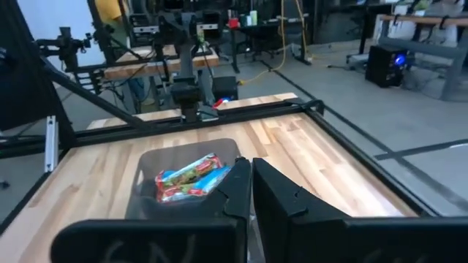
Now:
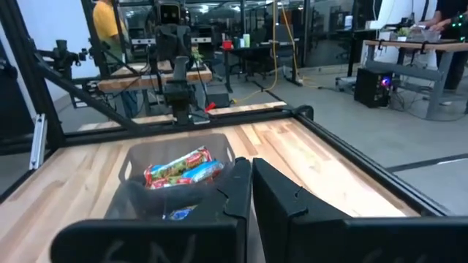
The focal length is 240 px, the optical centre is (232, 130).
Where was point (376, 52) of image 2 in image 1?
[390, 28]
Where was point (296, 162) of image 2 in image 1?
[306, 165]
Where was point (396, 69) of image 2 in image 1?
[412, 46]
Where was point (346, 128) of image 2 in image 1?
[356, 110]
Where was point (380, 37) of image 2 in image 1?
[396, 11]
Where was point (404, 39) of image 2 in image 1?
[422, 13]
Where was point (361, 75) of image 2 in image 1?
[374, 53]
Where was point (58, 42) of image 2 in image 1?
[61, 29]
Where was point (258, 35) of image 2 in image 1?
[265, 10]
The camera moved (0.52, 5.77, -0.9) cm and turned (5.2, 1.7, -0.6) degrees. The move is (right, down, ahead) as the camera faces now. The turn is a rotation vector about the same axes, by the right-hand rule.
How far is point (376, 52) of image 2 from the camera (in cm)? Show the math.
In image 1: (390, 28)
Lens distortion: small
Corrected for the turn = (390, 28) rotated by (-5.2, -1.7, 0.6) degrees = (376, 56)
Shift in y = 56 − 52 = 4 px, too small to triangulate
Depth ≈ 362.6 cm
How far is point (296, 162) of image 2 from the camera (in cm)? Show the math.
In image 1: (306, 165)
Lens distortion: small
Corrected for the turn = (306, 165) rotated by (-5.2, -1.7, 0.6) degrees = (299, 188)
Shift in y = 188 − 162 = 26 px
Pixels from centre = 188 − 130 = 58 px
Depth = (focal length × move down − pixels from centre × move ahead) ÷ shift = (240 × 5.77 − 58 × (-0.9)) ÷ 26 = (1384.8 − (-52.2)) ÷ 26 = 1437 ÷ 26 = 55.3 cm
